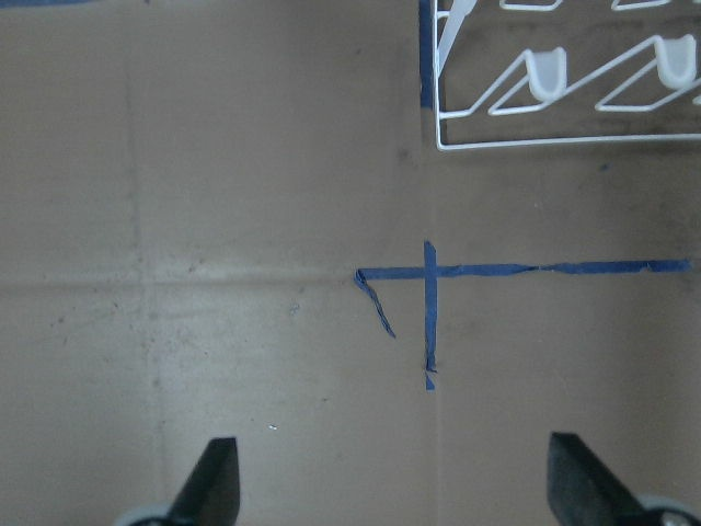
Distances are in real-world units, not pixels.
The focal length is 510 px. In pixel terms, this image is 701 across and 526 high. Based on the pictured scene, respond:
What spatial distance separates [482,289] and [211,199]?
24.3cm

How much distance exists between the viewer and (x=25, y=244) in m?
0.450

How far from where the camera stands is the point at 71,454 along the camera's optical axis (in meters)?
0.466

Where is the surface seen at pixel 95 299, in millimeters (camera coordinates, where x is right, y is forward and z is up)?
(-228, 451, -32)

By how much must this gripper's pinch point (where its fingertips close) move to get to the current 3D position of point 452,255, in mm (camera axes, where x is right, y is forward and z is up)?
(73, 270, 64)

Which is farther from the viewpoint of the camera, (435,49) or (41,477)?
(41,477)

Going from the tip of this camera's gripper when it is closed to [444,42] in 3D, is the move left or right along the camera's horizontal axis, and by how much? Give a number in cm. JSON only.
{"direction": "right", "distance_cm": 5.2}

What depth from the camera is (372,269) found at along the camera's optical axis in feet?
1.428

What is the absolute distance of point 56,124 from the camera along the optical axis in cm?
43.9

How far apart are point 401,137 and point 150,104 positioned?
215 millimetres

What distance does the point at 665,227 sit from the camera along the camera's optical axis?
1.373 feet

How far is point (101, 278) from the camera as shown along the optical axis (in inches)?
17.69

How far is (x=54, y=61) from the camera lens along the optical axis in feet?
1.426

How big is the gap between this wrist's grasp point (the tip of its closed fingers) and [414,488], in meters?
0.325

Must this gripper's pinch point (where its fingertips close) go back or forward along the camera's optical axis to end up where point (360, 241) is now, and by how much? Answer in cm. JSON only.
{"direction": "forward", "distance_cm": 27.4}

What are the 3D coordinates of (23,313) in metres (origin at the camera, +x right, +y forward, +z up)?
(-0.296, 0.456, -0.046)

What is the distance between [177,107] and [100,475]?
338 mm

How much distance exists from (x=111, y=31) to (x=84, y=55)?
0.031 metres

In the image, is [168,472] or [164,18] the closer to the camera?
[164,18]

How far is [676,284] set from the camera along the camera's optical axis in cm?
42.2

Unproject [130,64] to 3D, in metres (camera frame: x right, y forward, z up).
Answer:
(-0.188, 0.431, 0.169)

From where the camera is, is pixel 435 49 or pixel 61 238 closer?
pixel 435 49

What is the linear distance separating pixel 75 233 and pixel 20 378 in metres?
0.144

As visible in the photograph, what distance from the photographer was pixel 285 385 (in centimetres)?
44.8

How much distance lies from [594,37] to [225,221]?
339mm
